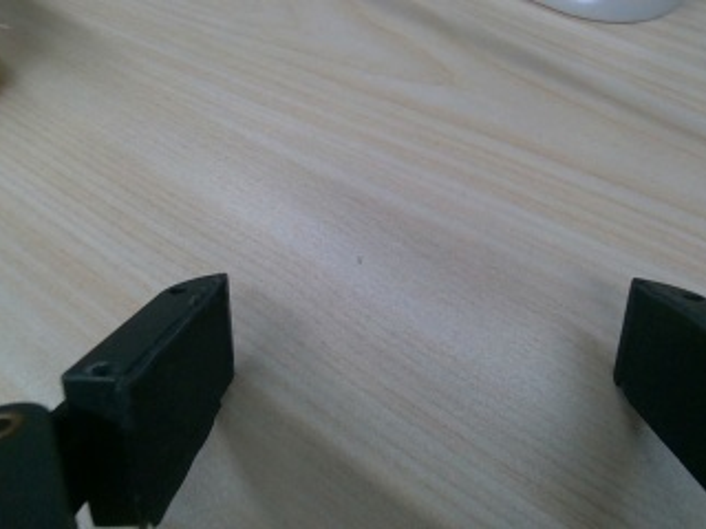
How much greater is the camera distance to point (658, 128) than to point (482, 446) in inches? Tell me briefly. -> 1.5 in.
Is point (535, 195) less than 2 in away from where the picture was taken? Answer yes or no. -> No.
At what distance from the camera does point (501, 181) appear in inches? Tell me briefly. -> Depth: 4.9 in.
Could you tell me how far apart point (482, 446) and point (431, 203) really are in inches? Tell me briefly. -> It comes to 2.3 in.
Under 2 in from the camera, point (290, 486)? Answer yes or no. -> No.
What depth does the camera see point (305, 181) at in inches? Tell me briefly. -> Estimated at 5.0 in.
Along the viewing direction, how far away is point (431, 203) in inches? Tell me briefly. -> Approximately 4.8 in.
